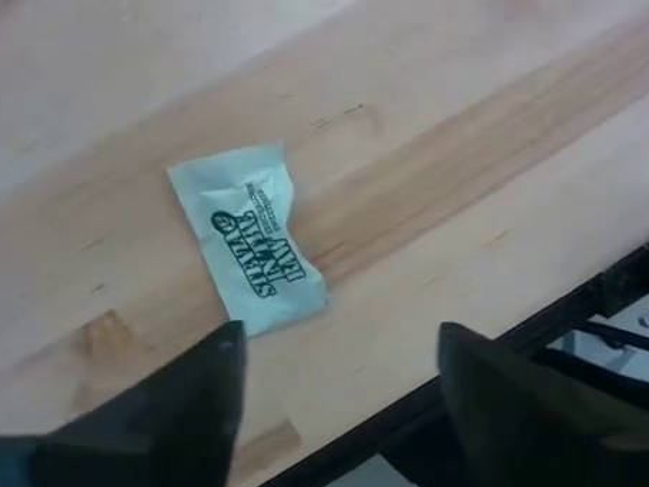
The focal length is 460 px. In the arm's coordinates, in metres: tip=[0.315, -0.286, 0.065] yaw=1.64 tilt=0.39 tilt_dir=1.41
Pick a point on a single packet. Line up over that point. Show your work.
Single packet: at (251, 243)
Spot straight below the gripper: (281, 265)
Gap right in the image ≈ -0.008 m
Gap up in the image ≈ 0.009 m
Image right, in the arm's axes = (cos(yaw), sin(yaw)) = (cos(1.64), sin(1.64)) = (-0.069, 0.998)
Image up, in the arm's axes = (-sin(yaw), cos(yaw)) = (-0.998, -0.069)
Move = gap right × image right + gap up × image up = -0.008 × (-0.069, 0.998) + 0.009 × (-0.998, -0.069) = (-0.008, -0.009) m
Goal = tip + move = (0.315, -0.286) + (-0.008, -0.009) = (0.307, -0.295) m
Length of the move = √((-0.008)² + (-0.009)²) = 0.012 m
Already lined up (within 0.02 m)? 0.012 < 0.02, so yes
